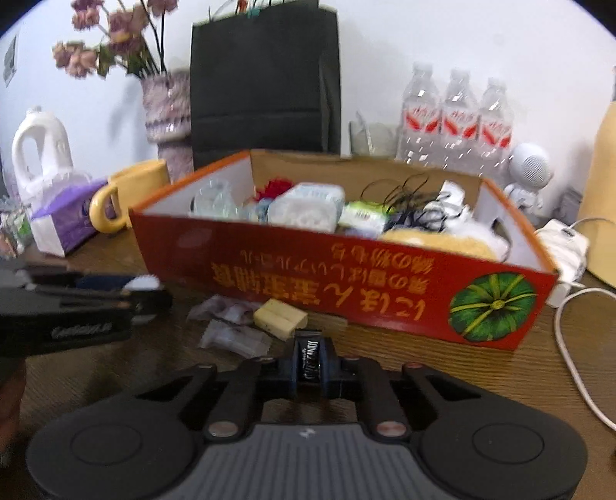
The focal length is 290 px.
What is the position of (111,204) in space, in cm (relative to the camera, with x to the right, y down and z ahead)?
(-27.4, -10.0, 32.1)

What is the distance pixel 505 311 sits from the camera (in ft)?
0.495

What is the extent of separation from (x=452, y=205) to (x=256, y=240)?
0.229 m

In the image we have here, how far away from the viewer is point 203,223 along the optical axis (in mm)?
185

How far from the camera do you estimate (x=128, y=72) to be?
0.381 m

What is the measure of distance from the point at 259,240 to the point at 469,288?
0.133m

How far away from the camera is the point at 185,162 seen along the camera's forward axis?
1.686 ft

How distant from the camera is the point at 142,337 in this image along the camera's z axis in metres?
0.188

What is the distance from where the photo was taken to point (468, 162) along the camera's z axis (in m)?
0.385

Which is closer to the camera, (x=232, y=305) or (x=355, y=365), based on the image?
(x=355, y=365)

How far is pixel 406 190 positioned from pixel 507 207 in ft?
0.465

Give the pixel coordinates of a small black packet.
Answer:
(309, 362)

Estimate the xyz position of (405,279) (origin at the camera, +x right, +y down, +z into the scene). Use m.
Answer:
(0.056, 0.002, 0.163)

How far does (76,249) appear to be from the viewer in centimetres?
31.2

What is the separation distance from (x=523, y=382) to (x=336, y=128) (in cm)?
45.7

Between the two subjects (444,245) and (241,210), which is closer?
(444,245)

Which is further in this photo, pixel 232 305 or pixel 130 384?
pixel 232 305

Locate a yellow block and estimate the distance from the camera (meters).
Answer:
[280,318], 0.190 meters

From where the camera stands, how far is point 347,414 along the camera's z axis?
0.144m
